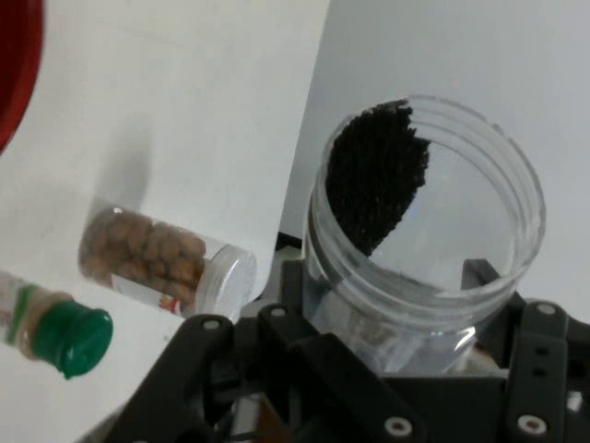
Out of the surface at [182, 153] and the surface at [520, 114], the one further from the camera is the surface at [520, 114].
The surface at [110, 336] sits 30.6 cm from the camera.
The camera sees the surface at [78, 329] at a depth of 28.2 cm.
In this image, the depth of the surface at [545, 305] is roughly 15.2 cm.
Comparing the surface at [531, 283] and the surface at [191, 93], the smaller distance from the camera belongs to the surface at [191, 93].
